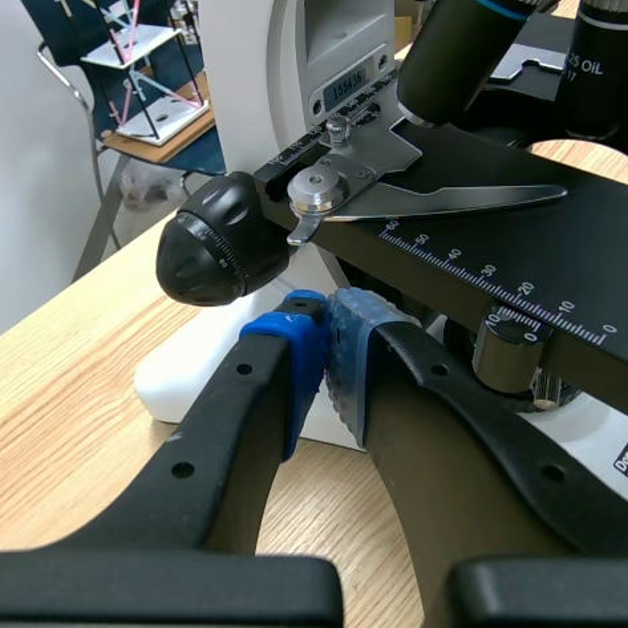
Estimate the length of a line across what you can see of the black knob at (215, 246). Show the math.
Actual span ≈ 4.7 cm
Edge pixels: (187, 200), (244, 293)
Span in pixels = √((244 − 187)² + (293 − 200)²) = 109 px
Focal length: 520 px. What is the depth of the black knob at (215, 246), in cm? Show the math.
Distance from the camera = focal length × actual span / span in pixels = 520 × 4.7 / 109 = 22.4 cm
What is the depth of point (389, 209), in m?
0.146
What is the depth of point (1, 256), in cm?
123.6
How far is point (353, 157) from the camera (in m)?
0.163
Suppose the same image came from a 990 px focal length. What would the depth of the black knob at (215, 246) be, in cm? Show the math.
Distance from the camera = focal length × actual span / span in pixels = 990 × 4.7 / 109 = 42.7 cm
